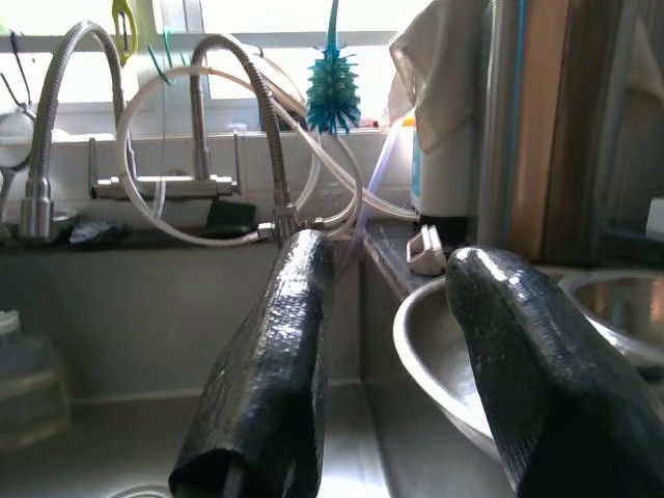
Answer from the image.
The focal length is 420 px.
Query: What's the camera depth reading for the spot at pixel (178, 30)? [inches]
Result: About 22.5 inches
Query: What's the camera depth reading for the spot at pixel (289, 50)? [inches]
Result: About 23.2 inches
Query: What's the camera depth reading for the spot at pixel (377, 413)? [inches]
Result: About 18.3 inches
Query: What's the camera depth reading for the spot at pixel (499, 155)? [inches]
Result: About 14.6 inches
